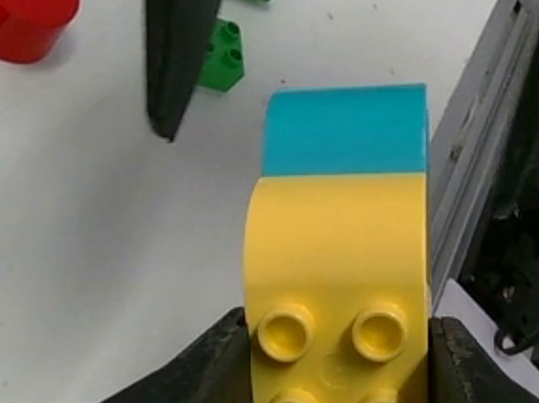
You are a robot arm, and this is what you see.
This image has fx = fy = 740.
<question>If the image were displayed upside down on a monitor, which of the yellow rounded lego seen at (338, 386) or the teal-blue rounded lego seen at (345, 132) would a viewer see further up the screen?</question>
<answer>the yellow rounded lego</answer>
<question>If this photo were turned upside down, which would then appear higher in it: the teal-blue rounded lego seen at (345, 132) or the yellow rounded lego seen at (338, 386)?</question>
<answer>the yellow rounded lego</answer>
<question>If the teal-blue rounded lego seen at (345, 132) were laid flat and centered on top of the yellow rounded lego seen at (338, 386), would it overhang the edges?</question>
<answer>no</answer>
